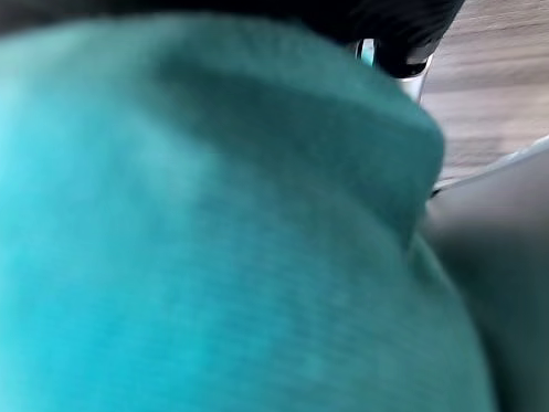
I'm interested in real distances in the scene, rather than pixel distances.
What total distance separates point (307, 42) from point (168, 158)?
30 mm

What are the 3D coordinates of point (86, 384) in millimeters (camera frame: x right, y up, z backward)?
(-24, -23, -43)

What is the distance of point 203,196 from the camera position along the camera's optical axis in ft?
0.15

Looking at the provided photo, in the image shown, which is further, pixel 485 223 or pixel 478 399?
pixel 485 223

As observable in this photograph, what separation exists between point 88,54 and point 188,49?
14 mm

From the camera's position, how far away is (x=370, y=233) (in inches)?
2.08

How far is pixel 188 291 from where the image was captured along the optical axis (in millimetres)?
45

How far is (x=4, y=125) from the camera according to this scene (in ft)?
0.16

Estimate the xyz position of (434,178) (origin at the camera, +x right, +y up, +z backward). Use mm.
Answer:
(31, 5, -62)

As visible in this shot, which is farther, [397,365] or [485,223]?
[485,223]

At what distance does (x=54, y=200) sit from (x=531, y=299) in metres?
0.08

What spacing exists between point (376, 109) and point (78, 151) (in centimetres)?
4.6

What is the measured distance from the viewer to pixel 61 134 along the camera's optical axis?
4.8cm

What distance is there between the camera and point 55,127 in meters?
0.05

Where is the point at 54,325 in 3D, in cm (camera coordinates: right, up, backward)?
(-2.9, -1.6, -4.5)

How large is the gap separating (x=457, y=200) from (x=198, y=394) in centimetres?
7.1

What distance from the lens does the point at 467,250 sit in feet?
0.23

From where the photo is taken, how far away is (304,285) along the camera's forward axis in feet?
0.15

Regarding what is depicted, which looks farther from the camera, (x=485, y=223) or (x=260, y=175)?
(x=485, y=223)

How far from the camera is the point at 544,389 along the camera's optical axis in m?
0.05

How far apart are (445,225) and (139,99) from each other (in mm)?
67
